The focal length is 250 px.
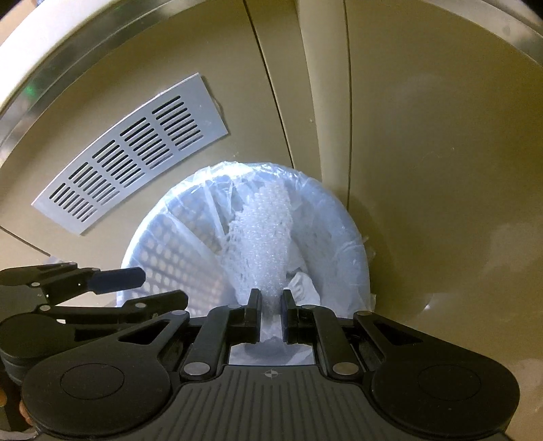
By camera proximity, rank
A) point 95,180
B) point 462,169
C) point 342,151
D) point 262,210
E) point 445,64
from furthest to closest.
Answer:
point 342,151 > point 95,180 > point 262,210 > point 462,169 > point 445,64

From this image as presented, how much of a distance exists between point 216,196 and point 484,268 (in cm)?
26.5

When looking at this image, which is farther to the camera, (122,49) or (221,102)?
(221,102)

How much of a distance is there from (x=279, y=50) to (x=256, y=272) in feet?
0.666

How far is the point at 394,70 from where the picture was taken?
119 millimetres

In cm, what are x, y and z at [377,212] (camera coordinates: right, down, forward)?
(11.8, -2.5, 26.1)

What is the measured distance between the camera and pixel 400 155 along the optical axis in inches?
6.66

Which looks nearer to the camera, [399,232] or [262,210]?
[262,210]

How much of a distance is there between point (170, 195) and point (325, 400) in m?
0.263

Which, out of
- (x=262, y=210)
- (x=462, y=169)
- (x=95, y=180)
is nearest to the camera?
(x=462, y=169)

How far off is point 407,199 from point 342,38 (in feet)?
0.463

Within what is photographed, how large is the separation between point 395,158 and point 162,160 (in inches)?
8.81

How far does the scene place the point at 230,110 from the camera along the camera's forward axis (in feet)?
0.758

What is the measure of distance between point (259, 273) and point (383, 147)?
14.3 centimetres

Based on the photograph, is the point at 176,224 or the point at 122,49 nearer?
the point at 122,49

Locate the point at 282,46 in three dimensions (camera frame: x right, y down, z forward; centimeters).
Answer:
(1.2, -17.8, 19.1)

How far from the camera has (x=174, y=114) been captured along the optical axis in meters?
0.205

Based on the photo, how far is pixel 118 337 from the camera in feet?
0.213

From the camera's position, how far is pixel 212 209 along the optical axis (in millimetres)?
292

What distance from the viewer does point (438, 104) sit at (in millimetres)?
103

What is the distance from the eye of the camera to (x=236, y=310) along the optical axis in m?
0.095

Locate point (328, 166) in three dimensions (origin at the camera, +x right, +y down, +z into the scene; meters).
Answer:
(0.081, -0.096, 0.339)

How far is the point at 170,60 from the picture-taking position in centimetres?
16.0
